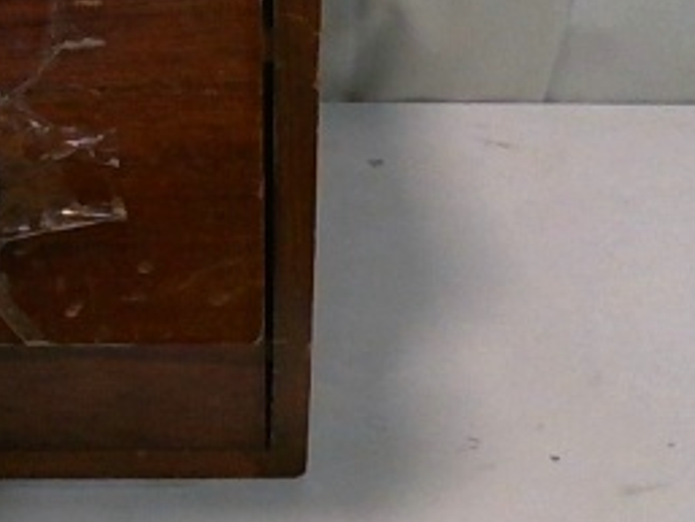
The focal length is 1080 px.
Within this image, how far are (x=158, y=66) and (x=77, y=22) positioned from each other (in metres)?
0.020

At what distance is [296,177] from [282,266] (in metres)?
0.029

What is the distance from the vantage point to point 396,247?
0.513 m

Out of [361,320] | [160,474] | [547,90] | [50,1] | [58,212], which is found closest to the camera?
[50,1]

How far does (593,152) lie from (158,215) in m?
0.415

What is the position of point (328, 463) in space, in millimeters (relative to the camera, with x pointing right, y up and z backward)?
(-7, -71, -374)

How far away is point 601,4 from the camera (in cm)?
62.6

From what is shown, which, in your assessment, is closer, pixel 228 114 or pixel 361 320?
pixel 228 114

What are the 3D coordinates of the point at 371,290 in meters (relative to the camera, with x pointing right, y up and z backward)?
(0.010, -0.013, -0.479)

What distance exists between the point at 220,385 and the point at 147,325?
95mm

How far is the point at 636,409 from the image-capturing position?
413 millimetres

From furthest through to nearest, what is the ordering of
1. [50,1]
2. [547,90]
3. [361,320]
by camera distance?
[547,90] > [361,320] > [50,1]

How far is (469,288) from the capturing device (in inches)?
19.09

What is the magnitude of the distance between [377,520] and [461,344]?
0.369 ft

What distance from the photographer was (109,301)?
24.6cm

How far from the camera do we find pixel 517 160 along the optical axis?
23.58 inches

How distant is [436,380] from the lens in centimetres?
42.3

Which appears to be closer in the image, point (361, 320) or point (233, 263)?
point (233, 263)

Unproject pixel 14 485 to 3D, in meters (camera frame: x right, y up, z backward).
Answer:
(-0.112, -0.076, -0.354)

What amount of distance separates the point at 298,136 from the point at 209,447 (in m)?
0.115

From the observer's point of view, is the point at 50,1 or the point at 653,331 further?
the point at 653,331

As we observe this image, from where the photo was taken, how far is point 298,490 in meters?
0.361

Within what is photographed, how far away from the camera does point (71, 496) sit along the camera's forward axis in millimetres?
350
